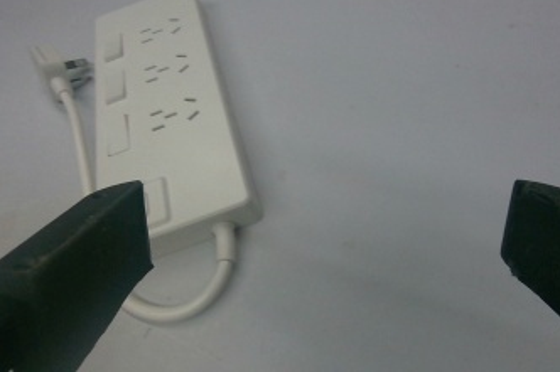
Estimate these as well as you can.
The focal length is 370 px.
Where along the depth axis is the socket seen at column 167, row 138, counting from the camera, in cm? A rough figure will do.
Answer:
22 cm
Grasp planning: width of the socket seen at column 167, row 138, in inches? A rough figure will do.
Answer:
3 in
